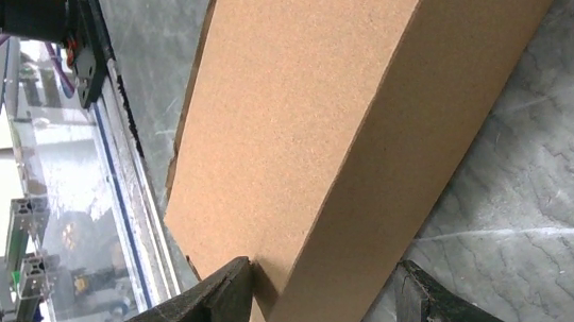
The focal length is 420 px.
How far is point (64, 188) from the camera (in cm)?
56.7
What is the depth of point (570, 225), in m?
0.123
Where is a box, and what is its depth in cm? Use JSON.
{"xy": [347, 85], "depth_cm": 10.9}
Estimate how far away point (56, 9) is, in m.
0.412
